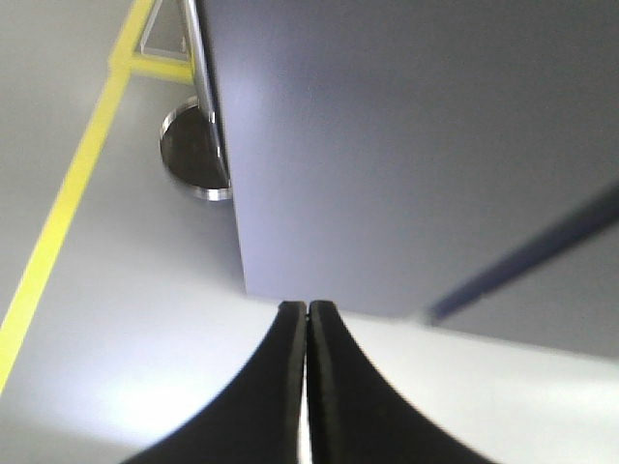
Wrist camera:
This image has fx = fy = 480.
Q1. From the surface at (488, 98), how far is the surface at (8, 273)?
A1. They're about 112.8 cm apart.

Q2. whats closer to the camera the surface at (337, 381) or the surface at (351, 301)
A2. It's the surface at (337, 381).

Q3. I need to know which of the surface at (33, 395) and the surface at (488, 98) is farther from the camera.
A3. I think the surface at (33, 395).

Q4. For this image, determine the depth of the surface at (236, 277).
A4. Looks like 113.8 cm.

